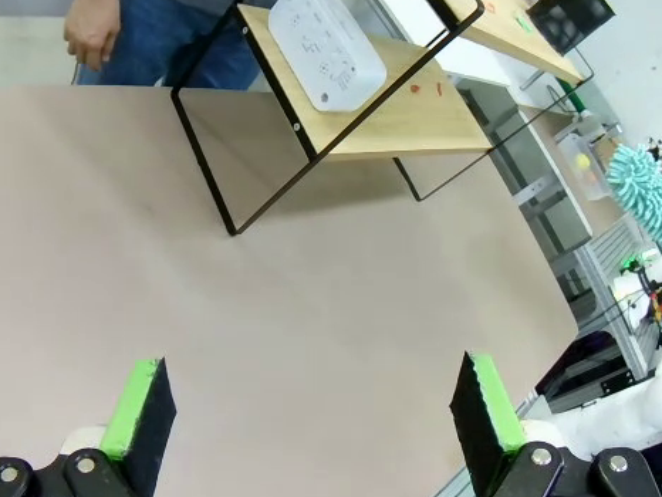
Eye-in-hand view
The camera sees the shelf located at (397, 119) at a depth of 0.606 meters.
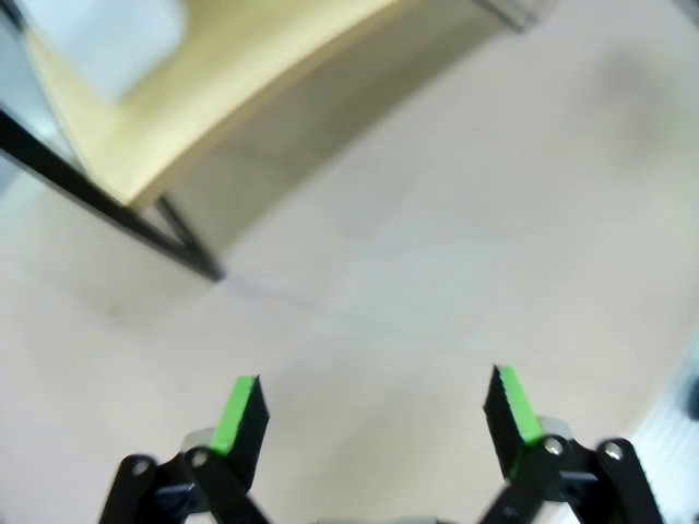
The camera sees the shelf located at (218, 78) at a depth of 0.175 meters.
